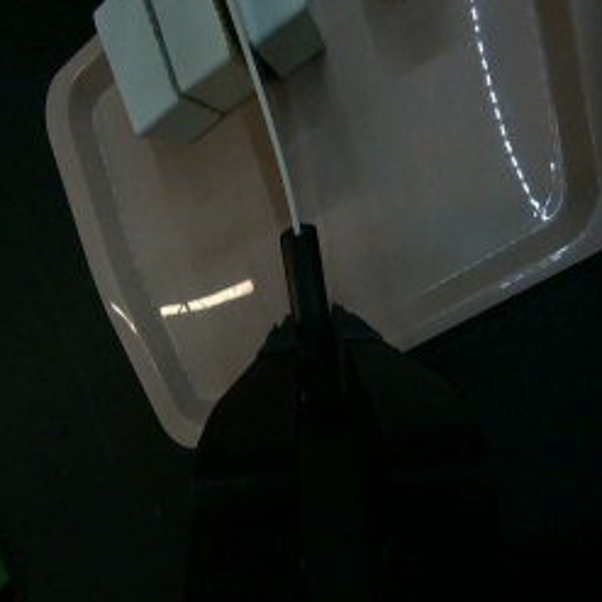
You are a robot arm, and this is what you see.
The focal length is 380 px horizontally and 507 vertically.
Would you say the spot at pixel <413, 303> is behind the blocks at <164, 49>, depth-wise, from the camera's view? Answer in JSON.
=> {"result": true}
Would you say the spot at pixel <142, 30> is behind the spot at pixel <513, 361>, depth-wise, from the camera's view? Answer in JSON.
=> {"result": false}
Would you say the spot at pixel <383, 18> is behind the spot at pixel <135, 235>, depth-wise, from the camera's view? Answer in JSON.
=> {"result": false}
